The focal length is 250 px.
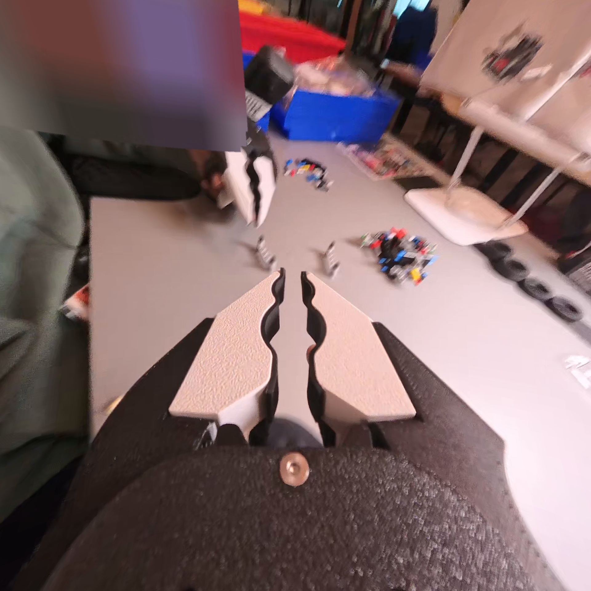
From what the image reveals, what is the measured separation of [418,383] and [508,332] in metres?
0.356

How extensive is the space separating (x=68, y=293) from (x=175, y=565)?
0.307 metres

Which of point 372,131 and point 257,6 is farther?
point 257,6

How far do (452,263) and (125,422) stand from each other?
458mm

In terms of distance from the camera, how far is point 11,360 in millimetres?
195

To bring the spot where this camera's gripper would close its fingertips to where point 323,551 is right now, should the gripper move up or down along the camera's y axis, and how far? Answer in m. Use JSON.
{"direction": "down", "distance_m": 0.055}

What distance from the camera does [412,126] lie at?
2882 mm

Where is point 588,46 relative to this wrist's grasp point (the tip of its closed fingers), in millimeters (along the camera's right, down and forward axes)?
(375, -304, 164)

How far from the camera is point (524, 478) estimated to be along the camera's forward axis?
221mm

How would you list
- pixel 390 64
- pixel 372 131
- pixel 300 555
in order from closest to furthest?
pixel 300 555
pixel 372 131
pixel 390 64

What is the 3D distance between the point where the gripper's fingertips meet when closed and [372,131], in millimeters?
666

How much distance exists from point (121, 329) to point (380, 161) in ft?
2.099

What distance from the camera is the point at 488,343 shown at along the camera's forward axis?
0.311 metres

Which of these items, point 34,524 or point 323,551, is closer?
point 323,551

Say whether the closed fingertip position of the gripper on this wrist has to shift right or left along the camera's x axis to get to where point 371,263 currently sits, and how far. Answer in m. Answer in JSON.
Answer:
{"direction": "right", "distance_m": 0.113}

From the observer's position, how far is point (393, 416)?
0.063 m

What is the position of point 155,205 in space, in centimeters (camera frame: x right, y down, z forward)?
(-20.2, -13.0, 35.9)

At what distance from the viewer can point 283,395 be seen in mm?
228

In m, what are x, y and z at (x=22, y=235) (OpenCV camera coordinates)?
(-0.254, -0.056, 0.231)

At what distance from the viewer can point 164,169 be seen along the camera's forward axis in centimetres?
38.6

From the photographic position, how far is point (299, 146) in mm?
579

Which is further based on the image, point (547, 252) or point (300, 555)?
point (547, 252)

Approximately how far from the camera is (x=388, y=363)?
0.254ft

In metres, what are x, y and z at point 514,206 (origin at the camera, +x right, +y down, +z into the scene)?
(1.514, -0.617, 1.712)

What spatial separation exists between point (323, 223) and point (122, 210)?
0.949 feet

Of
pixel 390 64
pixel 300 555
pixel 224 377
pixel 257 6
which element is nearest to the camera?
pixel 300 555

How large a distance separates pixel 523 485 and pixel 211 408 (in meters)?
0.301
